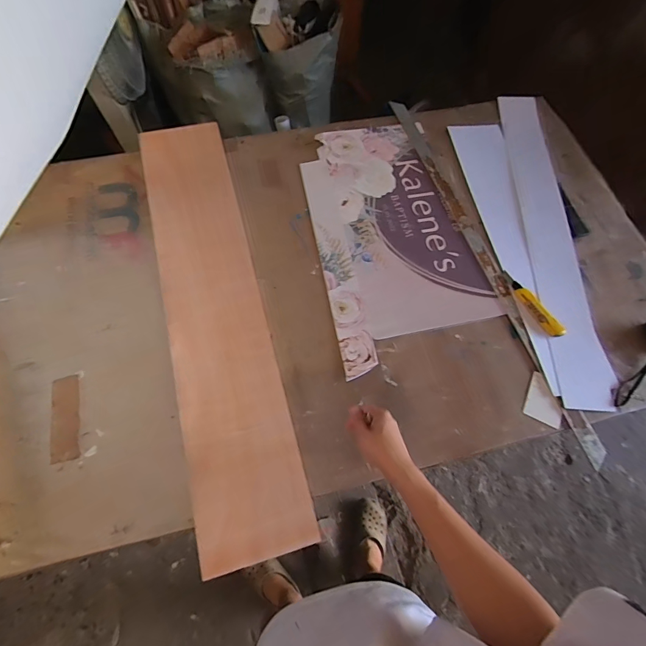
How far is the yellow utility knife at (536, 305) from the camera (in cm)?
82.5
